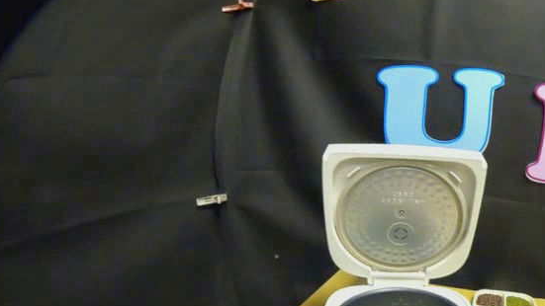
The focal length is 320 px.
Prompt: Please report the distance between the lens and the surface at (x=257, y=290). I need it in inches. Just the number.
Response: 39.3

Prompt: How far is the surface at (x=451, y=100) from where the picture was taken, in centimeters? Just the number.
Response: 69.8

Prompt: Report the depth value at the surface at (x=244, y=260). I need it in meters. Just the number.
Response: 1.014

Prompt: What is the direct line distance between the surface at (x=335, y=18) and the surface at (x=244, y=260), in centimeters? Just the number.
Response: 89.8

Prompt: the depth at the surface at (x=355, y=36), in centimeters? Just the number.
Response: 84.3

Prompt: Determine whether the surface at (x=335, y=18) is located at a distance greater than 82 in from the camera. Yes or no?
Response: No.

